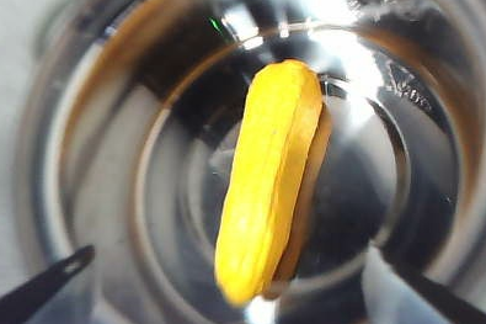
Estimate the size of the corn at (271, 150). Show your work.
Real span ≈ 13.5 cm
Edges: (233, 305), (294, 61)
Span in pixels = √((294 − 233)² + (305 − 61)²) = 252 px
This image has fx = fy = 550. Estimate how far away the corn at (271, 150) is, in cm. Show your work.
Depth = focal length × real span / span in pixels = 550 × 13.5 / 252 = 29.5 cm
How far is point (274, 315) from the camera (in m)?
0.301
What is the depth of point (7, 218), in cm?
44.9
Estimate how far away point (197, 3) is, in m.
0.324
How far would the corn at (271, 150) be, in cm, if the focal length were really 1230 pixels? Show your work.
Depth = focal length × real span / span in pixels = 1230 × 13.5 / 252 = 65.9 cm
